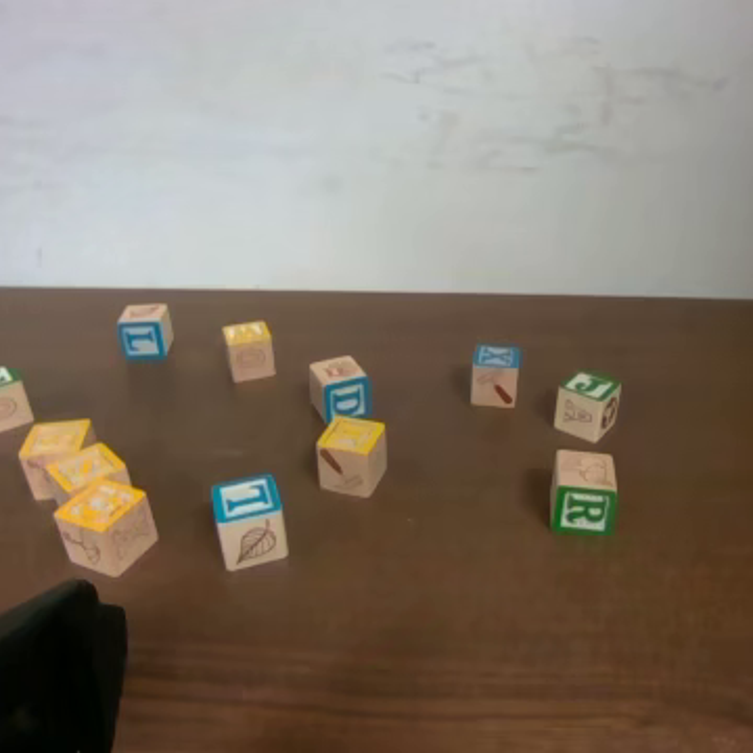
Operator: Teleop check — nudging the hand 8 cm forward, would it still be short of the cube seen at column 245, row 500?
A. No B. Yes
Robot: B
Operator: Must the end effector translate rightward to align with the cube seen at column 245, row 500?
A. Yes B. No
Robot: B
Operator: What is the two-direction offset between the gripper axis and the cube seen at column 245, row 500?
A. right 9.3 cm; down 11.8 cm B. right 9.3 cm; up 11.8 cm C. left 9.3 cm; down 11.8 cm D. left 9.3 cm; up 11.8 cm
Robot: C
